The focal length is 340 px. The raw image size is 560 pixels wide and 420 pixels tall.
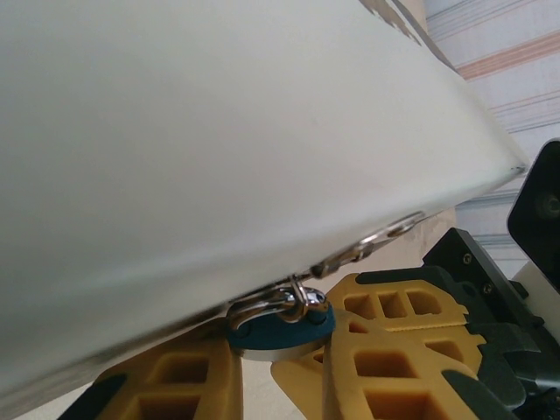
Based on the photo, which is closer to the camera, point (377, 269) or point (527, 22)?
point (377, 269)

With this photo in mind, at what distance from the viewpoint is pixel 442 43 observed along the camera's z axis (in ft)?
1.991

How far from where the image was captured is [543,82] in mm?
523

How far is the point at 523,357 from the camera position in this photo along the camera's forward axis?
0.359ft

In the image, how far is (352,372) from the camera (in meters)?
0.061

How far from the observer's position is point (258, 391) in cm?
21.3

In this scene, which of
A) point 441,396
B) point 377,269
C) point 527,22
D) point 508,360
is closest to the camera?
point 441,396

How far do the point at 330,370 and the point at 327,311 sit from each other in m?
0.015

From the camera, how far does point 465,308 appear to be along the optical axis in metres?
0.115

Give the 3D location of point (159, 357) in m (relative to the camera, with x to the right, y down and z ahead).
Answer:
(-0.023, 0.029, 0.068)

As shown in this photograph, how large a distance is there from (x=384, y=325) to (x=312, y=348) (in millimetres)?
42

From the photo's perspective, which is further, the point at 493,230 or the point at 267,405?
the point at 493,230

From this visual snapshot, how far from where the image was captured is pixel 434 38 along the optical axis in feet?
2.012

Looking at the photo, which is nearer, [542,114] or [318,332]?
[318,332]

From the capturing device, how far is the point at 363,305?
11.2cm

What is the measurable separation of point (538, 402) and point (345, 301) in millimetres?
68

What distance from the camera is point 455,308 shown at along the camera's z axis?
0.114 meters

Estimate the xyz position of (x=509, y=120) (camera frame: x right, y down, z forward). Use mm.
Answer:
(382, -147, 557)

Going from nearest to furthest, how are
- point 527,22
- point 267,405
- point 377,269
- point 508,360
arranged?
point 508,360
point 267,405
point 377,269
point 527,22

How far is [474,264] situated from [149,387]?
0.145 m

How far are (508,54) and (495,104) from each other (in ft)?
0.254

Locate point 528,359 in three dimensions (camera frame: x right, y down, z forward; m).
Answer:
(0.081, 0.048, 0.110)

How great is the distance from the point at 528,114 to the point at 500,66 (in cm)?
9.0
